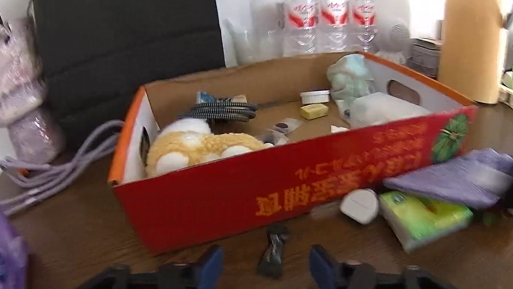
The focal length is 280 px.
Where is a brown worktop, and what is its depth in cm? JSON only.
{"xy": [486, 278], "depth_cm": 14.0}
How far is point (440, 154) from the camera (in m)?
0.223
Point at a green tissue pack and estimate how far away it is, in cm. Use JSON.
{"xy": [425, 218], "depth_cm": 17.0}
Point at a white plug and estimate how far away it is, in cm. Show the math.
Location: (360, 205)
Edges: (346, 194), (378, 215)
Apparent size = √((378 − 346)² + (215 − 194)²) = 38 px
Physical size ≈ 2.9 cm
Distance from the camera = focal length × physical size / apparent size = 280 × 2.9 / 38 = 21.4 cm
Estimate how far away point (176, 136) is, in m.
0.210
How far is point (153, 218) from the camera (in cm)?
16.4
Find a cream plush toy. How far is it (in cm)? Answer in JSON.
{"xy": [197, 149], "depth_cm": 19.8}
